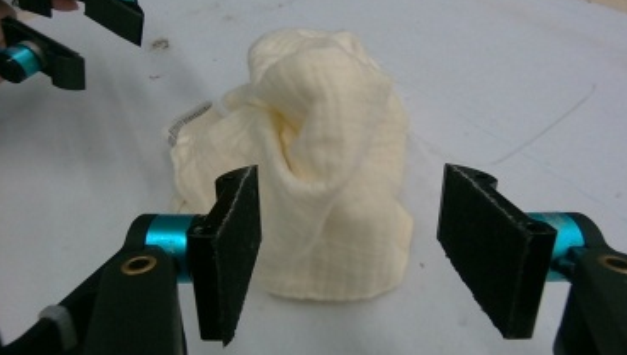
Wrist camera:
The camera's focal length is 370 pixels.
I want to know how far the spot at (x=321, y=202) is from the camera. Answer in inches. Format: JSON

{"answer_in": 5.5}

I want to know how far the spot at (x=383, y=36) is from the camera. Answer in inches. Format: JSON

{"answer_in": 12.8}

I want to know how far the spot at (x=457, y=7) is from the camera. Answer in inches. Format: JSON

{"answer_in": 13.6}

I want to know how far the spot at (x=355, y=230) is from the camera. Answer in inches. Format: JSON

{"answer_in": 6.3}

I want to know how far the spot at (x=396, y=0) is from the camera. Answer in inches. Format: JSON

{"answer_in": 14.4}

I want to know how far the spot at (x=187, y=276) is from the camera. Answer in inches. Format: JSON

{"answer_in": 2.9}

